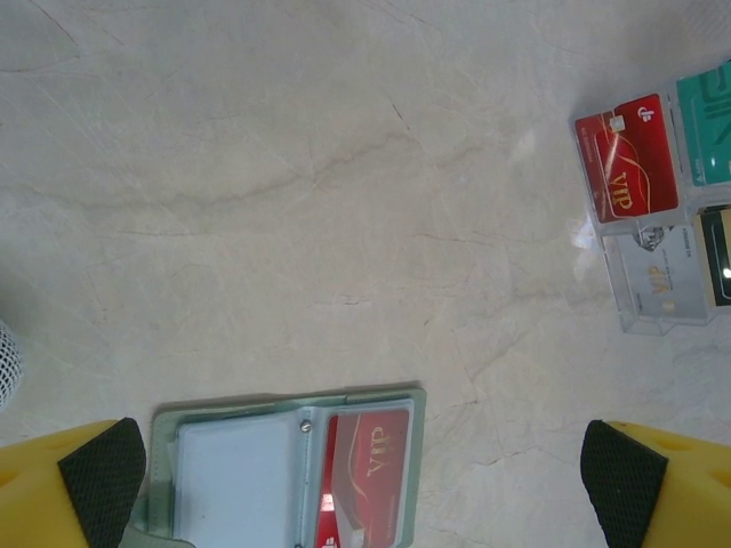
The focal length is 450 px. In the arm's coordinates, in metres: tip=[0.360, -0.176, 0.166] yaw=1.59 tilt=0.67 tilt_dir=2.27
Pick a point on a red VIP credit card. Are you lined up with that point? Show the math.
Red VIP credit card: pixel (363, 478)
Going straight down, the gripper lands at: (200, 335)
Error right in the image ≈ 0.087 m
Error up in the image ≈ -0.091 m
Image right, in the arm's axes = (cos(yaw), sin(yaw)) = (cos(1.59), sin(1.59)) = (-0.019, 1.000)
Image up, in the arm's axes = (-sin(yaw), cos(yaw)) = (-1.000, -0.019)
Move = error right * image right + error up * image up = 0.087 * (-0.019, 1.000) + (-0.091) * (-1.000, -0.019) = (0.089, 0.089) m
New position = tip + move = (0.360, -0.176) + (0.089, 0.089) = (0.449, -0.087) m
Distance to move = sqrt(0.089^2 + 0.089^2) = 0.126 m
Lined up (within 0.02 m)? 0.126 >= 0.02, so no
